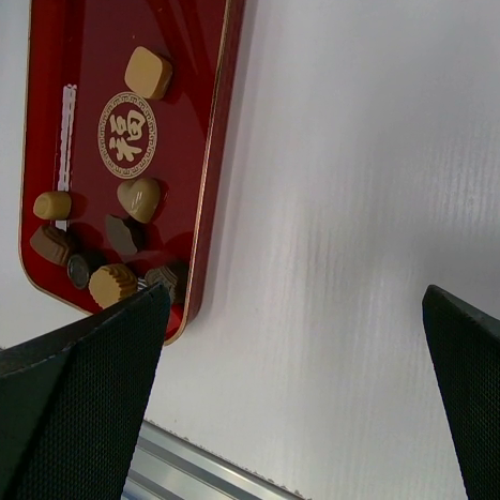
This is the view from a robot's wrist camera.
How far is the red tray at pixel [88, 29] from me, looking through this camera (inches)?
11.0 in
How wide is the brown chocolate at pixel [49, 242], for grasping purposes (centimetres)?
2.2 cm
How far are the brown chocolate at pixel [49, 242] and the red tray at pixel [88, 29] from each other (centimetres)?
14.8 cm
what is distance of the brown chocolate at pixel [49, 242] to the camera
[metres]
0.291 m
